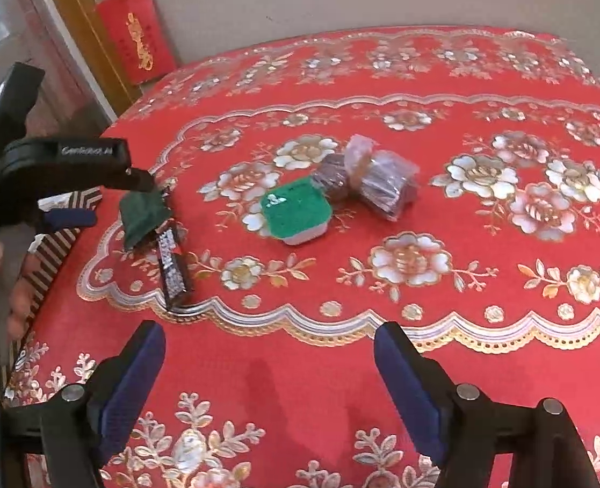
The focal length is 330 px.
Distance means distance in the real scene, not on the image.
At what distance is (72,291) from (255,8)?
610 millimetres

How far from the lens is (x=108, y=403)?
66 mm

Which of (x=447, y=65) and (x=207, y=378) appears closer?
(x=207, y=378)

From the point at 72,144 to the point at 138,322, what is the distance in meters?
0.13

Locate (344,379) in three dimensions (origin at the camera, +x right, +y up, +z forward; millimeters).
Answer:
(24, -71, 163)

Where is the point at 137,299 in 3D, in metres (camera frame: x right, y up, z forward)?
(-0.124, -0.043, 0.229)

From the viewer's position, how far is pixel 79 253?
28.5 cm

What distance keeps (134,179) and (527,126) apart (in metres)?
0.36

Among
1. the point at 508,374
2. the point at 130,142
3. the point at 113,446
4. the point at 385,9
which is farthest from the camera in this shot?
the point at 385,9

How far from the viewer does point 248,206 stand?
26.7 centimetres

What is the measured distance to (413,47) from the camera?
1.378 ft

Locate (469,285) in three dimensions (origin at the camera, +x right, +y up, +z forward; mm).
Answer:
(102, -25, 179)

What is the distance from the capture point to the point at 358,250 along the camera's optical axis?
0.21 meters

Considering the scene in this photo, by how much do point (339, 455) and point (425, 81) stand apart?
1.258ft

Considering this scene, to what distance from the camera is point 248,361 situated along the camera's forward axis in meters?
0.18

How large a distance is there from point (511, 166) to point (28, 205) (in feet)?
1.13

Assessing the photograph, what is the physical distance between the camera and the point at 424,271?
0.633ft

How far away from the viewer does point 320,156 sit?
0.946 feet

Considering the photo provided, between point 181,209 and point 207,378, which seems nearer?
point 207,378

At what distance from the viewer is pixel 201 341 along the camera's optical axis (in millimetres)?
195

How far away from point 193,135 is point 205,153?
5.9cm

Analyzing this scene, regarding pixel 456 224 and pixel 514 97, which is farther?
pixel 514 97

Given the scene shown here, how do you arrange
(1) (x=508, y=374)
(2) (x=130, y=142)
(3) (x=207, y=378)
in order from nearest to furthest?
(1) (x=508, y=374), (3) (x=207, y=378), (2) (x=130, y=142)
